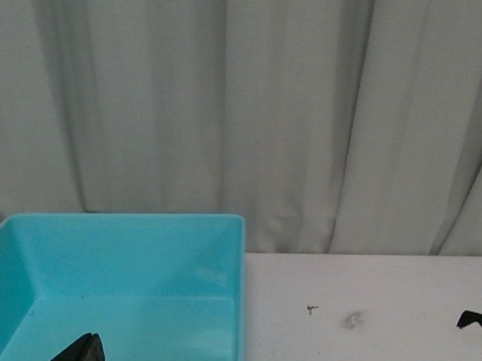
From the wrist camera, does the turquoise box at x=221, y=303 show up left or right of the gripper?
Hmm, left.
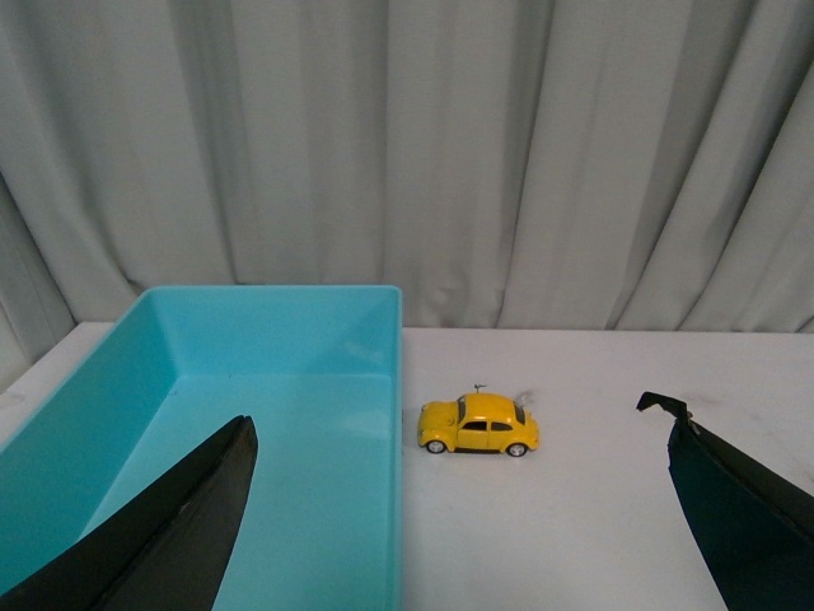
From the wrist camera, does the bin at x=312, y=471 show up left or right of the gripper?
Hmm, left.
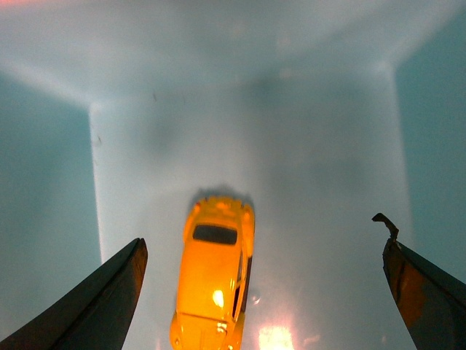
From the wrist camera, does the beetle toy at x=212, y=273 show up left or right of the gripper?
Hmm, left.
